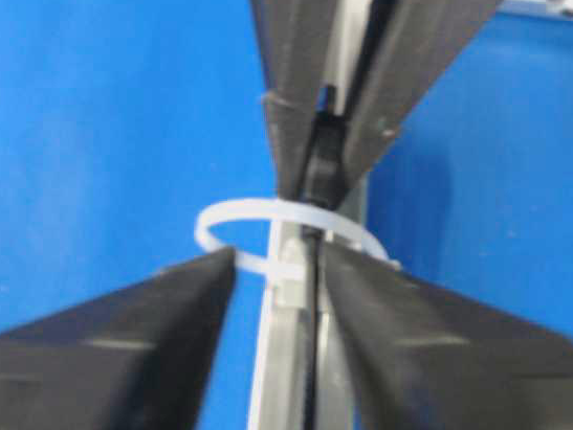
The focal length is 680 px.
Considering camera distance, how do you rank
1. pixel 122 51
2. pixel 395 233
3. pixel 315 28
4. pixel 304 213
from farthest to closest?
1. pixel 122 51
2. pixel 395 233
3. pixel 304 213
4. pixel 315 28

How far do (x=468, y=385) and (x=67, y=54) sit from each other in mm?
240

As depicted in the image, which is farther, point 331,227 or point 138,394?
point 331,227

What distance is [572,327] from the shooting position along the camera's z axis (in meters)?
0.24

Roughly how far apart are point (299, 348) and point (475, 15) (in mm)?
112

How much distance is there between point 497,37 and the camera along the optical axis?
0.29 metres

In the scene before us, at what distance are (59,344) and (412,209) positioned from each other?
0.18 metres

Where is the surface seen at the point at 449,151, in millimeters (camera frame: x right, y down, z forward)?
(64, -25, 267)

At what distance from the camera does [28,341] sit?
92 millimetres

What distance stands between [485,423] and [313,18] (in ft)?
0.26

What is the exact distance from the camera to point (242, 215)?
161 mm

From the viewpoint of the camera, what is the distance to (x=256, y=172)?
258mm

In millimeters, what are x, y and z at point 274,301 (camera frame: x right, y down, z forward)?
(-3, 26, 205)

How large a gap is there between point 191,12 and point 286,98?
0.548 ft

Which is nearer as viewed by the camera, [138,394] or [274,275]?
[138,394]

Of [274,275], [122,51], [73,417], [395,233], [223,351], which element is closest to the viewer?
[73,417]

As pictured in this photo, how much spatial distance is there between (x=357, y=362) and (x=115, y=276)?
0.13 meters

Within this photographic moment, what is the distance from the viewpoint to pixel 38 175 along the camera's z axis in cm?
25.2

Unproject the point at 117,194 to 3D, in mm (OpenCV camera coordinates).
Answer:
(-62, -8, 250)

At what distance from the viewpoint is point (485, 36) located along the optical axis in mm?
293

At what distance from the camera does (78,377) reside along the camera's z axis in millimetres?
83

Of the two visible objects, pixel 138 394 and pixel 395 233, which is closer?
pixel 138 394

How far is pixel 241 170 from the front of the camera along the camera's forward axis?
0.26m
